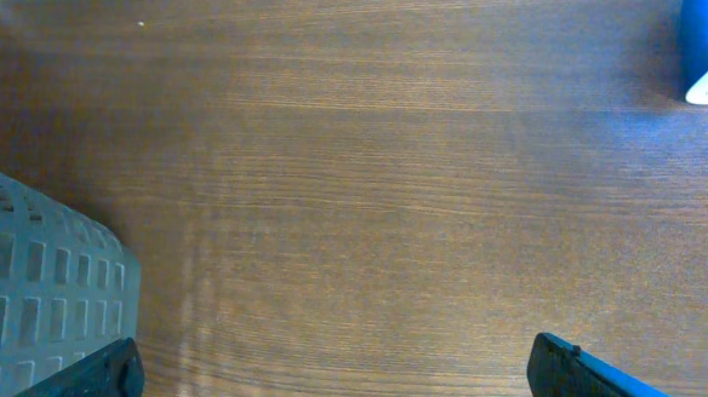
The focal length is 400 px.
**Give the lateral move that would center the gripper on the grey basket seen at (44, 271).**
Just about 18.4 cm left.

**The grey basket seen at (44, 271): how far in front of the fingers, along the direction the hand points?**
The grey basket seen at (44, 271): 13.3 cm.

